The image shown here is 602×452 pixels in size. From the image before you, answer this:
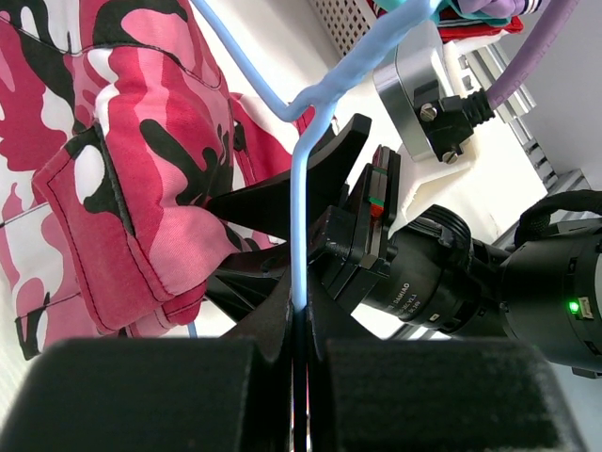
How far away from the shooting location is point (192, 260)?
7.29 inches

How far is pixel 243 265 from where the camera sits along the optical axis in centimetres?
19.3

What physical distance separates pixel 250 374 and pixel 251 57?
0.45 metres

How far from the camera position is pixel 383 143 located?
48.7cm

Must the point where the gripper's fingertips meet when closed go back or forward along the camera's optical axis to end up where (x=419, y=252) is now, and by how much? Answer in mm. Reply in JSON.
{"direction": "forward", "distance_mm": 36}

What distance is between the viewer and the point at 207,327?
34.3 centimetres

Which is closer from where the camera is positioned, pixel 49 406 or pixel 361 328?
pixel 49 406

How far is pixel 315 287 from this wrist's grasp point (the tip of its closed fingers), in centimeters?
3.2

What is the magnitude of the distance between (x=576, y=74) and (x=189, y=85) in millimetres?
659

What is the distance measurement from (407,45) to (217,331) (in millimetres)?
294

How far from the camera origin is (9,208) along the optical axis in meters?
0.28

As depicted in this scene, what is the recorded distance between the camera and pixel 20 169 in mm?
277

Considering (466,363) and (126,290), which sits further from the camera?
(126,290)

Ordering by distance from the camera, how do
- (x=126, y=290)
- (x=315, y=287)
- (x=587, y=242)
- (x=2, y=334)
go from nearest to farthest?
1. (x=315, y=287)
2. (x=587, y=242)
3. (x=126, y=290)
4. (x=2, y=334)

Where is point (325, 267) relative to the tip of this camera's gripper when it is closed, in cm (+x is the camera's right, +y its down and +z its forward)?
(1.1, -0.2, 0.3)

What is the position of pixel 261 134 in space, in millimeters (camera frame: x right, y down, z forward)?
(-45, -101, 392)

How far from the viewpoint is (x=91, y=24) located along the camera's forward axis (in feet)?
0.66

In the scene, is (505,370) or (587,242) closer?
(505,370)

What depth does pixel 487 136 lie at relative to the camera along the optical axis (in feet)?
1.93

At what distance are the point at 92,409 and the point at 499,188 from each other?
63.2 cm

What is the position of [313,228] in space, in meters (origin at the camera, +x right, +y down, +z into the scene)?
(0.004, 0.000, 0.162)

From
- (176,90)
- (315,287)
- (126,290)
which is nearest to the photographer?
(315,287)

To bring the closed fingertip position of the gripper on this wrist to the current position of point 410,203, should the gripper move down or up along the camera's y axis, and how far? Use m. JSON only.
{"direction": "up", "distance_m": 0.028}

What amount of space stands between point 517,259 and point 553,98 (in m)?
0.62

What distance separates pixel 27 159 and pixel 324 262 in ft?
0.86

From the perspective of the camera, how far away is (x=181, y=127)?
0.677ft

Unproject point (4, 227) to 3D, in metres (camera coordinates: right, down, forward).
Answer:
(-0.226, -0.001, 0.274)
